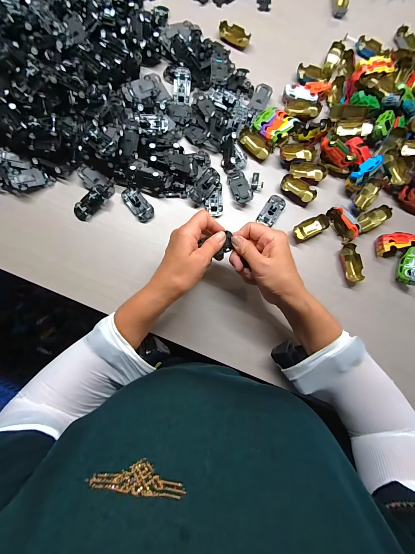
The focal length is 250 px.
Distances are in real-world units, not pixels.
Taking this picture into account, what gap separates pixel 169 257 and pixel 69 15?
466 millimetres

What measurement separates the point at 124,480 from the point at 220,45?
0.66 metres

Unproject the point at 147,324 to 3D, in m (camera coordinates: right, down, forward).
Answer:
(-0.079, 0.063, 0.329)

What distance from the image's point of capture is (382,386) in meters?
0.31

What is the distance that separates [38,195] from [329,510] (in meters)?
0.54

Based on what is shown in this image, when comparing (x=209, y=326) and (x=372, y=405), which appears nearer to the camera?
(x=372, y=405)

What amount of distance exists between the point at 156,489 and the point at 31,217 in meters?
0.44

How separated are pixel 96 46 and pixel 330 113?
1.403 feet

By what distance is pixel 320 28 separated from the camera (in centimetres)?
52.5

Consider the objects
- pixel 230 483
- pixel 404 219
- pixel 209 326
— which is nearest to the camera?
pixel 230 483

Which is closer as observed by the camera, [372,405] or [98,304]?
[372,405]

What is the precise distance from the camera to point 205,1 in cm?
50.5

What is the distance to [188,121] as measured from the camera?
44.4 cm

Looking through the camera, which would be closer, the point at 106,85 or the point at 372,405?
the point at 372,405

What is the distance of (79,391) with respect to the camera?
1.020 ft

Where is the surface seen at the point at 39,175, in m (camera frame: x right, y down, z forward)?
(-0.282, -0.171, 0.417)

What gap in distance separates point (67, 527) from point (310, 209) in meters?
0.49

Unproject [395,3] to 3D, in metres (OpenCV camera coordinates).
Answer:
(0.405, -0.590, 0.536)

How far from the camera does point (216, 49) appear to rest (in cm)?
46.6

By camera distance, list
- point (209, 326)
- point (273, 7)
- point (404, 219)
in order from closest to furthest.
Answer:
point (209, 326) < point (404, 219) < point (273, 7)

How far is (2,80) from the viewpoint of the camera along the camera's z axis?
361 millimetres

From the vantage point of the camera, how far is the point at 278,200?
0.44 meters

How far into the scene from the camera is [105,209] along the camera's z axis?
0.42 metres
